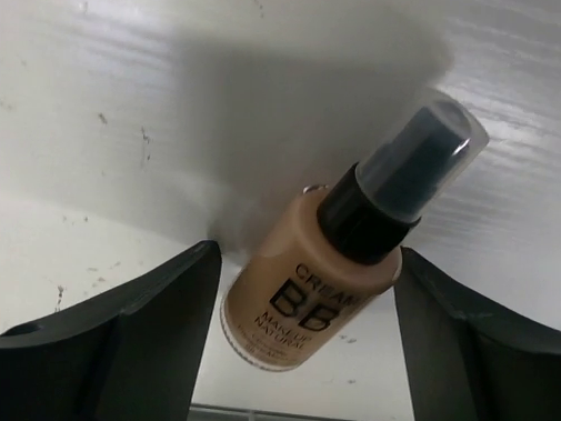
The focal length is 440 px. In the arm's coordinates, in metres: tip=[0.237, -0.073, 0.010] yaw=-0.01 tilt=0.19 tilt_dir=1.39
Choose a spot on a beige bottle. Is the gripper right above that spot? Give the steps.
Beige bottle: at (299, 302)
Where the gripper would land: (303, 253)
Error right in the image ≈ -0.001 m
Error up in the image ≈ 0.016 m (measured parallel to the ground, though from here the point appears below the landing spot)
Image right, in the arm's axes = (cos(yaw), sin(yaw)) = (cos(-0.01), sin(-0.01)) = (1.000, -0.010)
Image up, in the arm's axes = (-sin(yaw), cos(yaw)) = (0.010, 1.000)
Move = error right × image right + error up × image up = -0.001 × (1.000, -0.010) + 0.016 × (0.010, 1.000) = (-0.001, 0.016) m
Target = tip + move = (0.237, -0.073) + (-0.001, 0.016) = (0.236, -0.057) m
Distance to move = √((-0.001)² + 0.016²) = 0.016 m
Lined up (within 0.02 m)? 0.016 < 0.02, so yes
